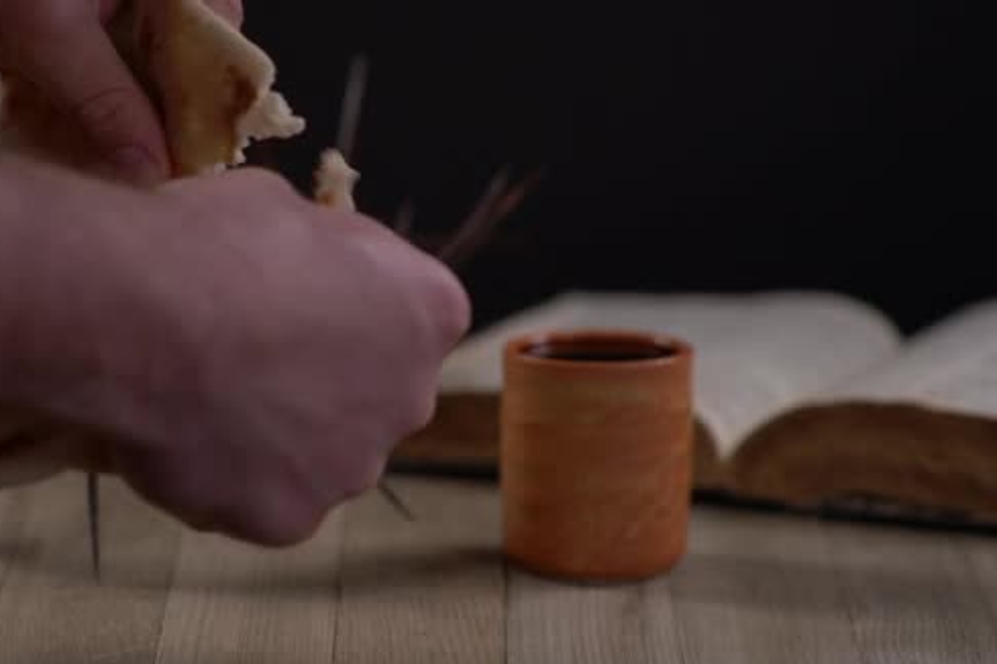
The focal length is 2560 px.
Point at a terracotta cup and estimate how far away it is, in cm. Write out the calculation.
Position in the image: (596, 453)
Edge pixels: (594, 579), (598, 330)
Apparent size = √((598 - 594)² + (579 - 330)²) = 249 px
Actual size ≈ 9.3 cm
Depth = focal length · actual size / apparent size = 2560 · 9.3 / 249 = 95.6 cm
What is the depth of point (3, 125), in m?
0.842
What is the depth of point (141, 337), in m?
0.661
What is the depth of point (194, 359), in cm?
67.0
